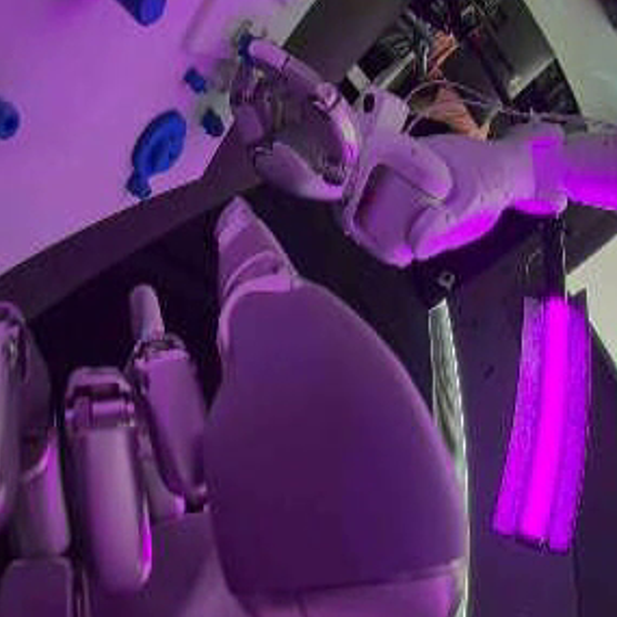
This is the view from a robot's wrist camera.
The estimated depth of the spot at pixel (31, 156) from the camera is 11.1 centimeters.
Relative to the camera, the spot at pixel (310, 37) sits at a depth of 34.0 centimeters.
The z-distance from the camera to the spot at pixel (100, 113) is 14.7 centimeters.
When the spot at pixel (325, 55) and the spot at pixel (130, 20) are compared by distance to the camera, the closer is the spot at pixel (130, 20).
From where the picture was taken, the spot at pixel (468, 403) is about 185.4 centimeters away.
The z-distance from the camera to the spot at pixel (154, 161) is 23.1 centimeters.
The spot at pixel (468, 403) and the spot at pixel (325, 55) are 195.8 centimeters apart.
